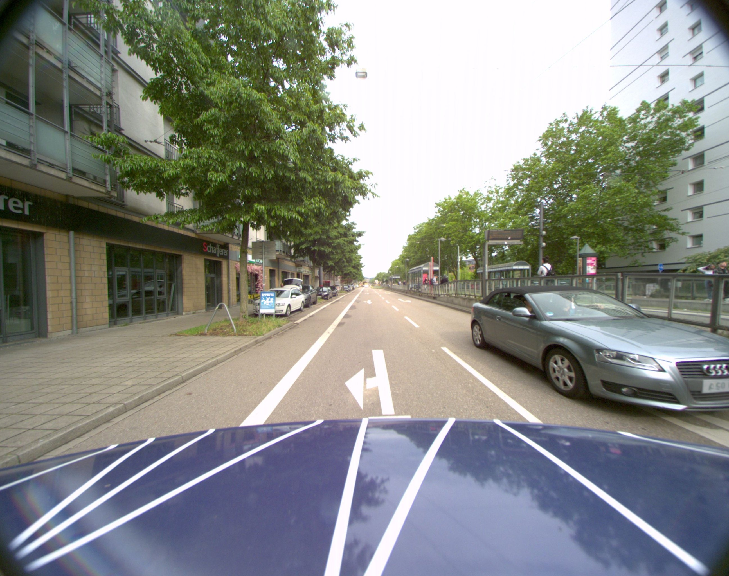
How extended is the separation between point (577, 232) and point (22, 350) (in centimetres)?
4117

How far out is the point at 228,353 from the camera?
6.23 meters

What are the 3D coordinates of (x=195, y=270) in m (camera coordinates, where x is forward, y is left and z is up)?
(13.36, 8.90, 1.07)

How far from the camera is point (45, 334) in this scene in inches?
282

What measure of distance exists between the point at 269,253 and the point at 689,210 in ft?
140

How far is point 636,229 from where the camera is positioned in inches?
1140

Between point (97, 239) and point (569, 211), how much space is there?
119 feet

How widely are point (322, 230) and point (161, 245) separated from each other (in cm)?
760

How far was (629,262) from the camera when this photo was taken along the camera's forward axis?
3361 centimetres

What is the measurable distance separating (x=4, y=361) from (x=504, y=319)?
10487mm

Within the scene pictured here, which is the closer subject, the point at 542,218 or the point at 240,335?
the point at 240,335

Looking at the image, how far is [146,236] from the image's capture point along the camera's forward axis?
33.8 feet

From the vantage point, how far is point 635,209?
24.2 metres

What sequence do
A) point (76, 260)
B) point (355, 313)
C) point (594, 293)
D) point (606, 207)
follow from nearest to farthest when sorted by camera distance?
point (594, 293) → point (76, 260) → point (355, 313) → point (606, 207)

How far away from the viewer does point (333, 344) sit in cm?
750

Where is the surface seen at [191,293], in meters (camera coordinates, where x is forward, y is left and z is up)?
(13.01, 8.89, -0.13)

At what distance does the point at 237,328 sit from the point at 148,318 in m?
5.13

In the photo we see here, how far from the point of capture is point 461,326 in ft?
31.0

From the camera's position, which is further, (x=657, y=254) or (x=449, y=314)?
(x=657, y=254)

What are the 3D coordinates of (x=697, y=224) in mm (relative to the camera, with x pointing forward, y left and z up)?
(26599, -34480, 6846)

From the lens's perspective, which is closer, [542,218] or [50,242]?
[50,242]

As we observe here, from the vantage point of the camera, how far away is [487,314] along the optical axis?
5.51m

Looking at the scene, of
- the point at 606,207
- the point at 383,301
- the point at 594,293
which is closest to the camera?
the point at 594,293
